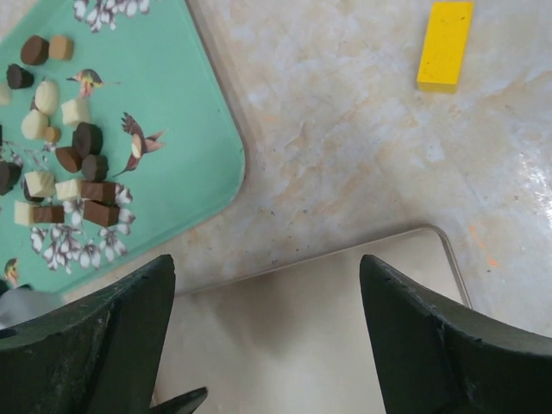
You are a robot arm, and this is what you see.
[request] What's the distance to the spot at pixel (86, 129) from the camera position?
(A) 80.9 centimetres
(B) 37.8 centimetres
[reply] B
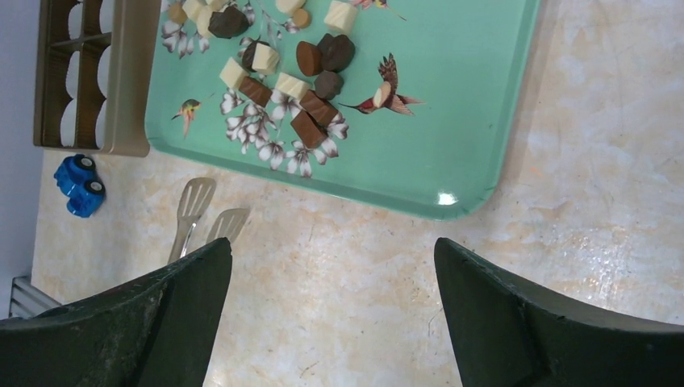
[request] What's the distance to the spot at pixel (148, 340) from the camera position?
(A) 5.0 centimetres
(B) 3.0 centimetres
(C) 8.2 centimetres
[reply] C
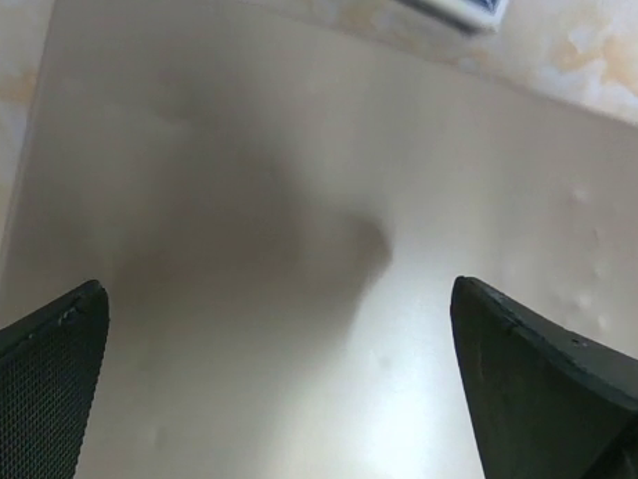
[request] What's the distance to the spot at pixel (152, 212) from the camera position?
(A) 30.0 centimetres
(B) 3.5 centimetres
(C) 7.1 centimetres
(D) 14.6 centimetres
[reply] D
